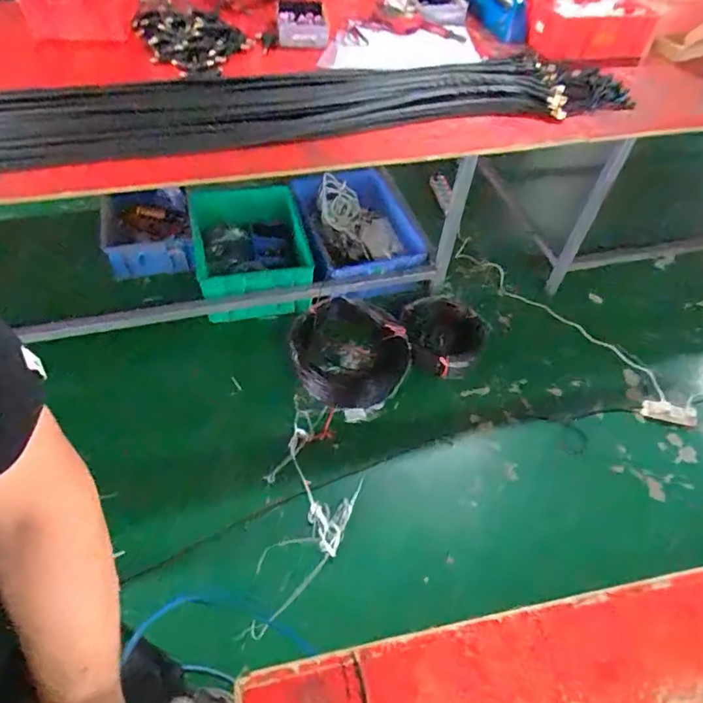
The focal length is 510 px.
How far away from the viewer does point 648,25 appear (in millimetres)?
1477

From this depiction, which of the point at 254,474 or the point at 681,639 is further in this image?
the point at 254,474

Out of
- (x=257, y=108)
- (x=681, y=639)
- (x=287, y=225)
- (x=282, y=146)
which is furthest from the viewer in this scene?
(x=287, y=225)

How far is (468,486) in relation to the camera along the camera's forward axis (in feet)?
5.24

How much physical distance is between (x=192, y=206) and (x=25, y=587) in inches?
77.09

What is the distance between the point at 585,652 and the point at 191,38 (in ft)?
6.18

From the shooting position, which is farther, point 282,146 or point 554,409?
point 554,409

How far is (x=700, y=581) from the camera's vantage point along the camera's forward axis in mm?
694

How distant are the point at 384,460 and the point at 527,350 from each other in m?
0.67

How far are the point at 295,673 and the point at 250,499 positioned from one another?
951 mm

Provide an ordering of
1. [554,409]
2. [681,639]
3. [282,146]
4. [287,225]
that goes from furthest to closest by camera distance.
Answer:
1. [287,225]
2. [554,409]
3. [282,146]
4. [681,639]

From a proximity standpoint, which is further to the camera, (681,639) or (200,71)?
(200,71)

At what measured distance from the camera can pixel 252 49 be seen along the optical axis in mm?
1856

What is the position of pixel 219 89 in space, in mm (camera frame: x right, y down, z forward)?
(-395, -788, 1534)

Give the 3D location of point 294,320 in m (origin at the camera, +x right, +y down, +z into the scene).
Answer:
(-0.218, -0.118, 1.943)

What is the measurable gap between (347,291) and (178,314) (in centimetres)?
62.8

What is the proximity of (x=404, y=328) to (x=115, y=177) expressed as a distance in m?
1.02

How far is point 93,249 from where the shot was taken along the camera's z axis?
2023 millimetres

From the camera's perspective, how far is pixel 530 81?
57.10 inches

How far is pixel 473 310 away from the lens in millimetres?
1961

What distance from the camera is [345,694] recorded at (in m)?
0.60

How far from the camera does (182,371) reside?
1766 millimetres

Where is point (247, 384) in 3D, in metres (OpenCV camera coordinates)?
(-0.355, 0.113, 1.751)
